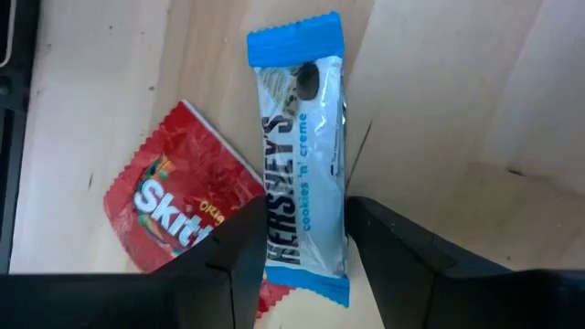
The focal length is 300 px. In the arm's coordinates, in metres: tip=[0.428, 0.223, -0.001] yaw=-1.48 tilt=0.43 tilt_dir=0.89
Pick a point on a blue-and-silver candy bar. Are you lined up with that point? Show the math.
Blue-and-silver candy bar: pixel (302, 174)
Going straight down, the gripper lands at: (320, 214)
Gap right in the picture: about -0.003 m
Gap up in the picture: about 0.016 m
Picture right, in the arm's axes = (cos(yaw), sin(yaw)) = (cos(-1.48), sin(-1.48)) = (0.091, -0.996)
Picture up, in the arm's axes = (-sin(yaw), cos(yaw)) = (0.996, 0.091)
Move = gap right * picture right + gap up * picture up = -0.003 * (0.091, -0.996) + 0.016 * (0.996, 0.091) = (0.016, 0.004) m
Target = tip + move = (0.428, 0.223) + (0.016, 0.004) = (0.444, 0.227) m
Distance to move = sqrt(0.016^2 + 0.004^2) = 0.016 m
Lined up (within 0.02 m)? 0.016 < 0.02, so yes
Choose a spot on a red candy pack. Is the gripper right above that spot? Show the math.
Red candy pack: pixel (184, 229)
Going straight down, the gripper lands at: (320, 214)
Gap right in the picture: about -0.051 m
Gap up in the picture: about -0.007 m
Picture right, in the arm's axes = (cos(yaw), sin(yaw)) = (cos(-1.48), sin(-1.48)) = (0.091, -0.996)
Picture up, in the arm's axes = (-sin(yaw), cos(yaw)) = (0.996, 0.091)
Move = gap right * picture right + gap up * picture up = -0.051 * (0.091, -0.996) + (-0.007) * (0.996, 0.091) = (-0.012, 0.050) m
Target = tip + move = (0.428, 0.223) + (-0.012, 0.050) = (0.416, 0.273) m
Distance to move = sqrt((-0.012)^2 + 0.050^2) = 0.051 m
Lined up (within 0.02 m)? 0.051 >= 0.02, so no
